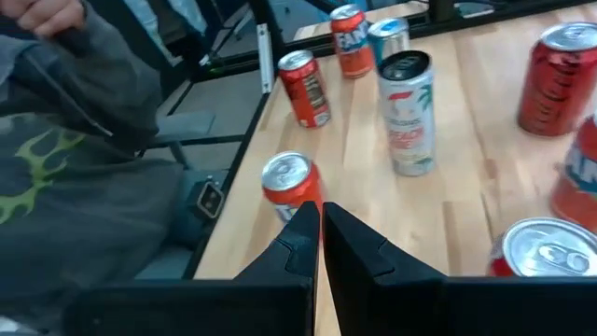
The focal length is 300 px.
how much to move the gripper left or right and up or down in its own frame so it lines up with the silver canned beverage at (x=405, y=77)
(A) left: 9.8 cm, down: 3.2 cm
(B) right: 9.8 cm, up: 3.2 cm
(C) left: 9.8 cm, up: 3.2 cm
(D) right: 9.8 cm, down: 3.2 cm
B
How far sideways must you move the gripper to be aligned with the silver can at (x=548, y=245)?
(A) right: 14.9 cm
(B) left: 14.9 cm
A
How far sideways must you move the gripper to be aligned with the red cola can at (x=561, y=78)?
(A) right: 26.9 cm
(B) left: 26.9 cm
A
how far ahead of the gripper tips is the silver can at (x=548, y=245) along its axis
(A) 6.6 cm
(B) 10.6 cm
A
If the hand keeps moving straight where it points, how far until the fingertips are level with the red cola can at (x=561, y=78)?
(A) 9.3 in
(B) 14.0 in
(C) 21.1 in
A
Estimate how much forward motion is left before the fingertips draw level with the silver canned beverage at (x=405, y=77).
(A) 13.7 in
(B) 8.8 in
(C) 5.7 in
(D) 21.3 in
B
